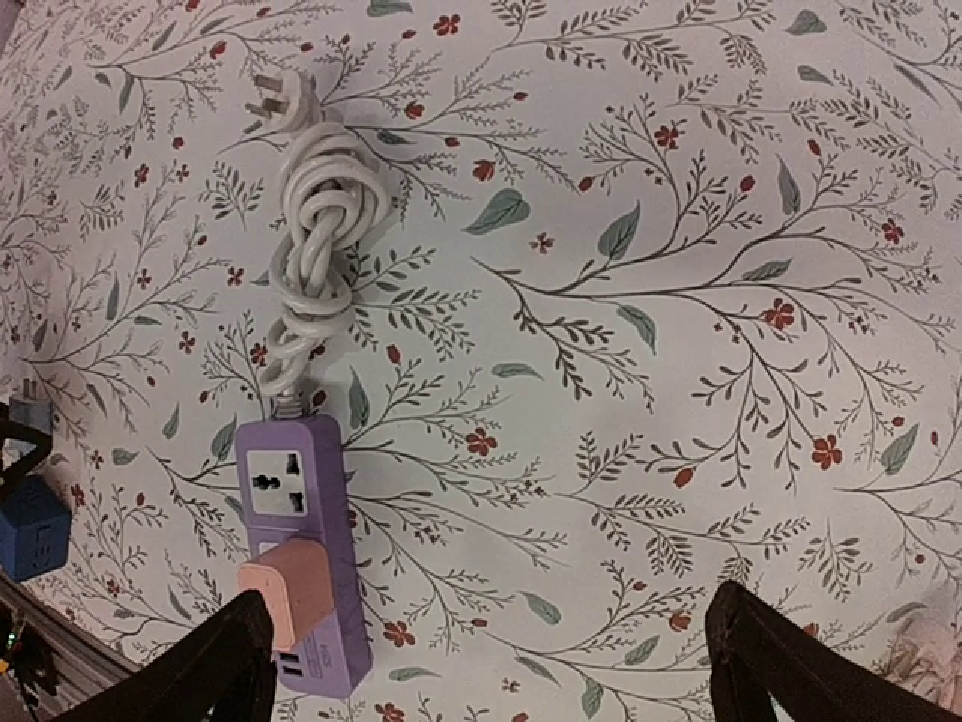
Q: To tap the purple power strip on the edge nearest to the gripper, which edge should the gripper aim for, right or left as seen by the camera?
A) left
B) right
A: B
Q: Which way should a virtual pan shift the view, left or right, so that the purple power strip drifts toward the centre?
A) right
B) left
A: B
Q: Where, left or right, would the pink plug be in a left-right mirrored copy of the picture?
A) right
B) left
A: A
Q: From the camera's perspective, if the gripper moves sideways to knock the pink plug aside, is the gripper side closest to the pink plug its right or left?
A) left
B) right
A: A
